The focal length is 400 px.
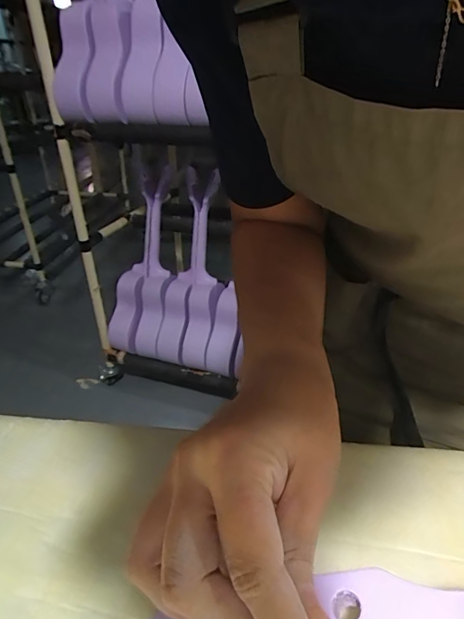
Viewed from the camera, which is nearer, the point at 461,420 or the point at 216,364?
the point at 461,420

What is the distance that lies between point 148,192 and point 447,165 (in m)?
1.07

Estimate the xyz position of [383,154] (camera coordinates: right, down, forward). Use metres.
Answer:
(0.068, -0.070, 0.180)

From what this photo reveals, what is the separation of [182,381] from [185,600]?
1.12m

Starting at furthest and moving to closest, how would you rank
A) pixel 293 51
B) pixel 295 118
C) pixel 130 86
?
pixel 130 86, pixel 295 118, pixel 293 51

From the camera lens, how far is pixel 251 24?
18.3cm

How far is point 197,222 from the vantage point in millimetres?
1136

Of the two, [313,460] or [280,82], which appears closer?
[313,460]

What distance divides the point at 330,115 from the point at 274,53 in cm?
3.9

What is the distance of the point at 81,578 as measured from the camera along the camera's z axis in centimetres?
18.9

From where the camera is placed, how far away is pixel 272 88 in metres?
0.20

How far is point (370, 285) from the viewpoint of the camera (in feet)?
1.18

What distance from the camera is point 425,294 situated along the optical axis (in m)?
0.28

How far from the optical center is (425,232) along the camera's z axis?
0.646 feet

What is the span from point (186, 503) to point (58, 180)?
8.152 ft

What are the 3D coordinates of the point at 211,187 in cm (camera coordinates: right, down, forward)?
(-5.7, -33.8, 110.3)

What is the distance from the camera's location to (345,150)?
7.60 inches

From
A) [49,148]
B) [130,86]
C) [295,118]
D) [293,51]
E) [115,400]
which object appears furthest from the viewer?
[49,148]

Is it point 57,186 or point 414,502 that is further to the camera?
point 57,186

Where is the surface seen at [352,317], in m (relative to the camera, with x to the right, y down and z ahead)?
(0.114, 0.008, 0.377)

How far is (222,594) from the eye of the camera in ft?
0.44

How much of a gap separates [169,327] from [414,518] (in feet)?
3.37

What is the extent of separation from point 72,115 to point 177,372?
75.0 centimetres
